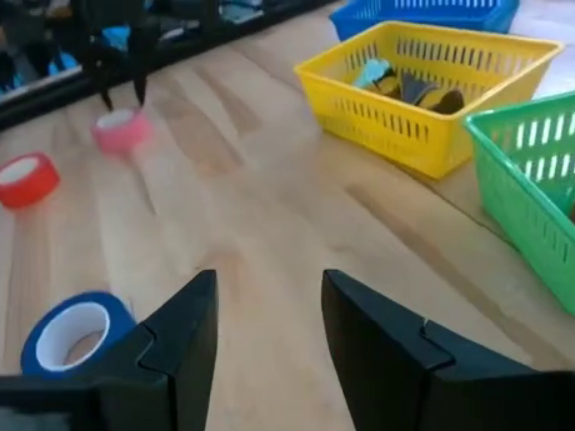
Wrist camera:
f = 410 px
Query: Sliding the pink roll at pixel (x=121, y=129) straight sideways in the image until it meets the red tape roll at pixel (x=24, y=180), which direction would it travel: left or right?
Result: Left
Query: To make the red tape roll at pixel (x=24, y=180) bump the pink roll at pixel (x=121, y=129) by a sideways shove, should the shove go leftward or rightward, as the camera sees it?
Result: Rightward
